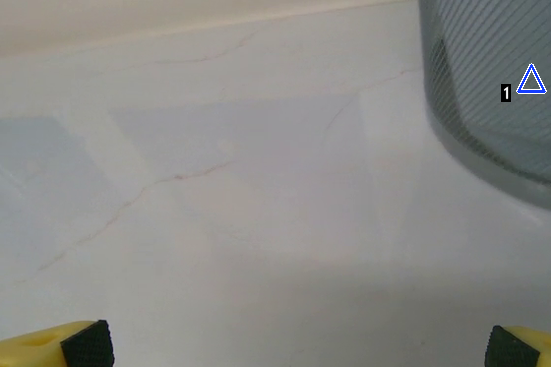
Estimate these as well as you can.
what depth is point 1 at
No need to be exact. 15 cm
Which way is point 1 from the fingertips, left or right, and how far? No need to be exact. 9 cm right
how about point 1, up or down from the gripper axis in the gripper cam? up
